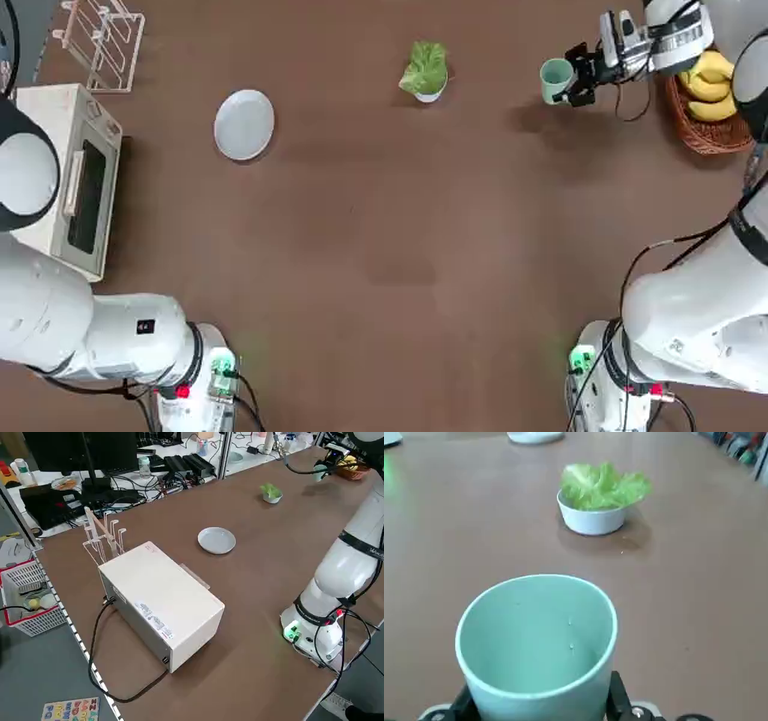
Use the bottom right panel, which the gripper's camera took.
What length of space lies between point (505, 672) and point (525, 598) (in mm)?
43

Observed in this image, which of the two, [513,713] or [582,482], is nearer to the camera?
[513,713]

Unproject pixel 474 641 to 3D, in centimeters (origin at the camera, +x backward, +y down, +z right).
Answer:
(-12.5, 2.8, -4.5)

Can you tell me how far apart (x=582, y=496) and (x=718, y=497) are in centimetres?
26.6

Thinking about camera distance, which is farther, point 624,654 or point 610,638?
point 624,654

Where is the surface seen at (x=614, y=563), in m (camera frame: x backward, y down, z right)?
(-0.399, -0.017, 0.053)

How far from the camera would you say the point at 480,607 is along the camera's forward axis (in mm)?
128

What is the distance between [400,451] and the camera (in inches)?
33.48

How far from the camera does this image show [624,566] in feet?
1.29

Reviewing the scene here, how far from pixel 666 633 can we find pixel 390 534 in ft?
1.52

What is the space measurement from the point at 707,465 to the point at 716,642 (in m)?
0.51

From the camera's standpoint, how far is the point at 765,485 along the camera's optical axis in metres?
0.57

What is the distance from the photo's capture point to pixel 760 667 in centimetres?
27.3

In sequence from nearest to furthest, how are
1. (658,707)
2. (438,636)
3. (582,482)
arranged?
(658,707) < (438,636) < (582,482)

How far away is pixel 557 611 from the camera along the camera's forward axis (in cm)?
14.5

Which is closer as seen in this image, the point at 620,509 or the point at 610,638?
the point at 610,638

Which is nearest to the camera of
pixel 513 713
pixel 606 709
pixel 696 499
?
pixel 513 713

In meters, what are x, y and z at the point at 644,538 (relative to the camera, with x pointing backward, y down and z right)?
(-0.445, -0.058, 0.103)

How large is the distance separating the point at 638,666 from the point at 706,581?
0.16 metres

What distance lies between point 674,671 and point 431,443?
39.01 inches

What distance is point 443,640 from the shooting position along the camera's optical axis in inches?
11.95

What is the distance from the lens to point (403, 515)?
534mm

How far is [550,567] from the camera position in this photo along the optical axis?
397 mm
